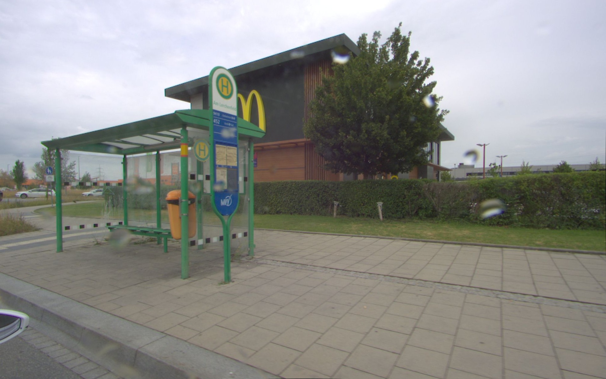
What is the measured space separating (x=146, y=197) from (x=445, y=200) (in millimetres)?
17129

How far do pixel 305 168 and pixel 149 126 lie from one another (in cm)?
1518

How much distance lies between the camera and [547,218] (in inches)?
339

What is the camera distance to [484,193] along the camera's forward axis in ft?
31.0

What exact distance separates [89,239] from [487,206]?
447 inches

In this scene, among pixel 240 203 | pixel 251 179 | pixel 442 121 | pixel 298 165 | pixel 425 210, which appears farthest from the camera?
pixel 298 165

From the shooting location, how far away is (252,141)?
5.94 m

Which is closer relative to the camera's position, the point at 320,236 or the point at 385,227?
the point at 320,236

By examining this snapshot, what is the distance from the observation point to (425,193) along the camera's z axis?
1048cm

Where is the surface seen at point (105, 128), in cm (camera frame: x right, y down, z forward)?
(-362, -118, 567)

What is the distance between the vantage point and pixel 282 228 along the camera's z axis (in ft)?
30.6

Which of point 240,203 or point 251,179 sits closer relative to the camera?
point 240,203

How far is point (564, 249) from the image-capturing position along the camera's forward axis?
18.4ft

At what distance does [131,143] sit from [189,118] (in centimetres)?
321

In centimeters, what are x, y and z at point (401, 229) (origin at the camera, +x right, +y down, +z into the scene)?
(264, 89, 836)

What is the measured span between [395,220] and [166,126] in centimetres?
809

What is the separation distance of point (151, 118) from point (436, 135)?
929 cm

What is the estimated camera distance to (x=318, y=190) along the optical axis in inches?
490

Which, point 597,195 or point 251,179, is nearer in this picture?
point 251,179

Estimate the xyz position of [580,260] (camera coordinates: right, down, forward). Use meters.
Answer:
(4.58, 1.03, 5.11)

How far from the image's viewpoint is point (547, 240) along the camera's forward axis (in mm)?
6489

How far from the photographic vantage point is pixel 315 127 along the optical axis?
11037 mm

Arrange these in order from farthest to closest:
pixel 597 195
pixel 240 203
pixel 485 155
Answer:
pixel 485 155, pixel 597 195, pixel 240 203
